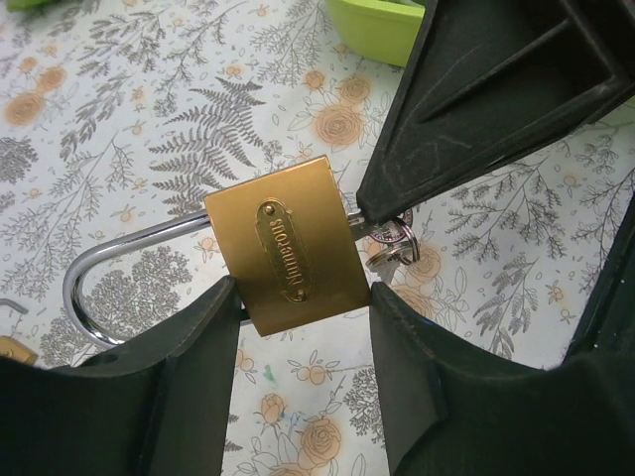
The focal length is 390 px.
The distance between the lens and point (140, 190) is 340mm.
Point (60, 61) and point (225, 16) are 179mm apart.
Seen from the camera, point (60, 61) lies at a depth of 401mm.
